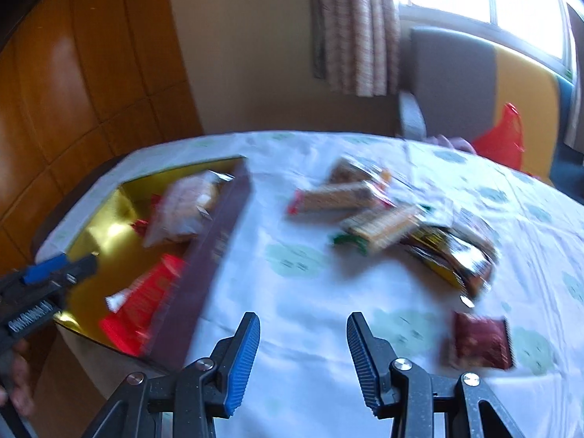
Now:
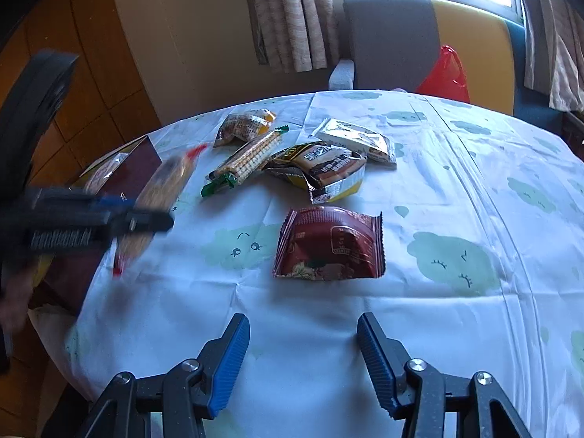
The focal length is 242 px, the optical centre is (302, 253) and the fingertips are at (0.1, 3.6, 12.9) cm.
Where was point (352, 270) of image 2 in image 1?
[493, 364]
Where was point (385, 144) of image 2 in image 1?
[492, 237]
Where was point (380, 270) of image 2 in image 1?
[508, 365]
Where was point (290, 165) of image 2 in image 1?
[437, 254]
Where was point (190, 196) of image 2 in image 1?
[316, 253]
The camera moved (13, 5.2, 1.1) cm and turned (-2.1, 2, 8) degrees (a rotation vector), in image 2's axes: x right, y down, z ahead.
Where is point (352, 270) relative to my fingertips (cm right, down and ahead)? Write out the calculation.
Match in image 1: (493, 364)
Lens distortion: too large to triangulate
Depth by eye ≈ 12.8 cm
Right of the camera = (x - centre x) * depth / focal length = (352 - 302) * 12.8 / 242 = 2.6 cm
Down from the camera = (y - centre y) * depth / focal length = (270 - 253) * 12.8 / 242 = 0.9 cm
Offset = (right, down, depth) - fingertips = (2.6, 0.9, 12.8) - (0.1, 3.6, 12.9) = (2.5, -2.7, -0.1) cm
Between the fingers? no
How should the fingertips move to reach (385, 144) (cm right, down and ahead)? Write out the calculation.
Match in image 1: (492, 237)
Lens distortion: too large to triangulate
Depth by eye ≈ 21.9 cm
Right of the camera ≈ 8.4 cm
Down from the camera ≈ -11.1 cm
Offset = (right, down, depth) - fingertips = (8.4, -11.1, 21.9) - (0.1, 3.6, 12.9) = (8.3, -14.7, 9.0) cm
Between the fingers? no
